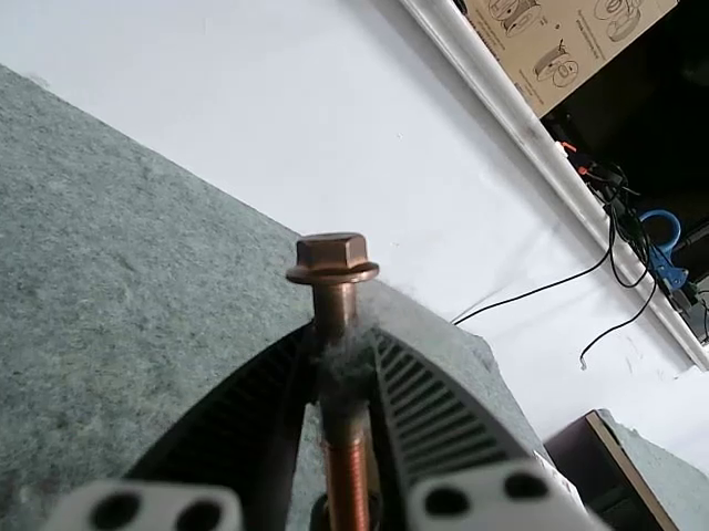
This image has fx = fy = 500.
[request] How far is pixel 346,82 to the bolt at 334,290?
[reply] 0.388 metres
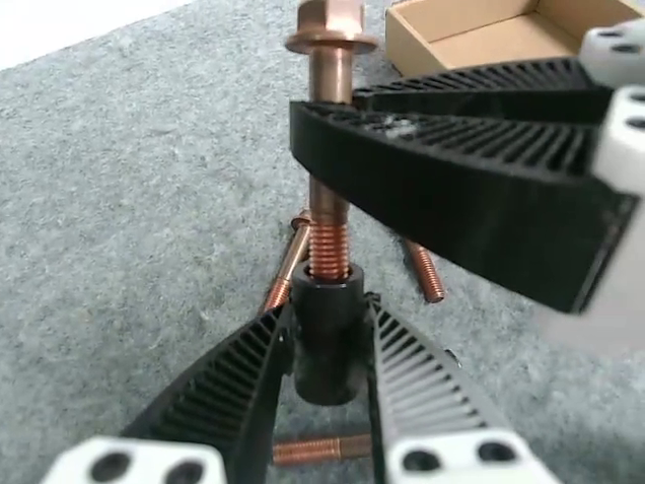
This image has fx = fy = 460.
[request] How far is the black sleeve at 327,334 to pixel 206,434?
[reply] 0.043 metres
